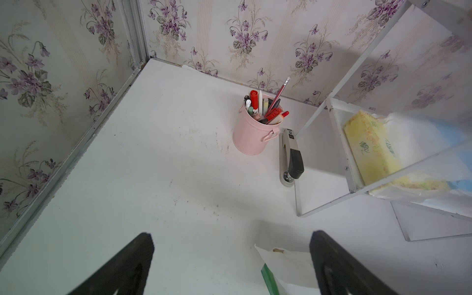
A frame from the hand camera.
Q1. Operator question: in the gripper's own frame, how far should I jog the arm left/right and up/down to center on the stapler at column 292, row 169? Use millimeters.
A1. Right by 134 millimeters; down by 125 millimeters

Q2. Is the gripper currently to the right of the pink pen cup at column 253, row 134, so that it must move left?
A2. No

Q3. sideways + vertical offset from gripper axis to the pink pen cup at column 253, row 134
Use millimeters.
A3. Right by 45 millimeters; down by 58 millimeters

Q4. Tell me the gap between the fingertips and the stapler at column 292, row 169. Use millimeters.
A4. 308 millimeters

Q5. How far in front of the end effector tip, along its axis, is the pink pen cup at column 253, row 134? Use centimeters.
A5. 27.6 centimeters

